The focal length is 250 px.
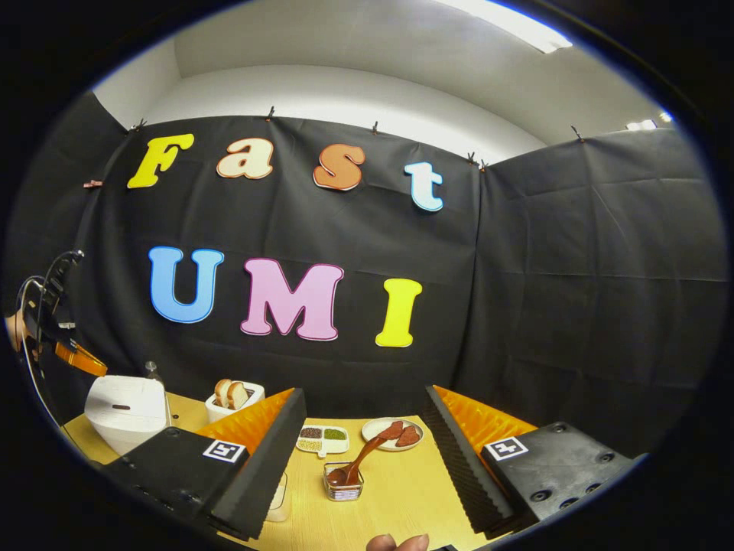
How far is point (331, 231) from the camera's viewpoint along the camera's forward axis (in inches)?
34.75

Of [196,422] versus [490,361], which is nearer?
[196,422]

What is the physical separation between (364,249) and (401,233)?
18.1cm

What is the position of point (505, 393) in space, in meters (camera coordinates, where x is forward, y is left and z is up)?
(0.734, -0.538, -0.515)

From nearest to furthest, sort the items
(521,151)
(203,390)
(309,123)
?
(203,390), (309,123), (521,151)

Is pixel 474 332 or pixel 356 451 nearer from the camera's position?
pixel 356 451

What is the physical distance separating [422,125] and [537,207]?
0.86 m

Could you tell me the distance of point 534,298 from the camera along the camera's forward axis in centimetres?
76.3

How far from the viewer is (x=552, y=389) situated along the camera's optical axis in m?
0.56

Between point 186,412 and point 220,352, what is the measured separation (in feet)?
1.01

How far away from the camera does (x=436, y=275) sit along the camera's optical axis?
0.99 m

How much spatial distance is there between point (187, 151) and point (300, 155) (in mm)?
538

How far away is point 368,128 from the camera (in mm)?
972

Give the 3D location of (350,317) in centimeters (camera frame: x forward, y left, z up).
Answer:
(87.4, 5.9, -17.4)

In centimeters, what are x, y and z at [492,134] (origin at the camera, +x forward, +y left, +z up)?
(132.1, -91.5, 117.2)

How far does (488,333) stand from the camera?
0.92 metres

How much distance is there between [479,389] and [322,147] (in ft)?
4.37

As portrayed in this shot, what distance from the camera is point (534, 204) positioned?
2.717 ft

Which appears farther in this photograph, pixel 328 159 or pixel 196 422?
pixel 328 159

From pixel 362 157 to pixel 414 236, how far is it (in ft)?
1.47

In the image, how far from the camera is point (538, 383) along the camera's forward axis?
62.6 centimetres

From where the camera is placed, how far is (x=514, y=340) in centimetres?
78.9

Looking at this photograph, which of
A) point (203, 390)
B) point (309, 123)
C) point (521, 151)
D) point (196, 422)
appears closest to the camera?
point (196, 422)
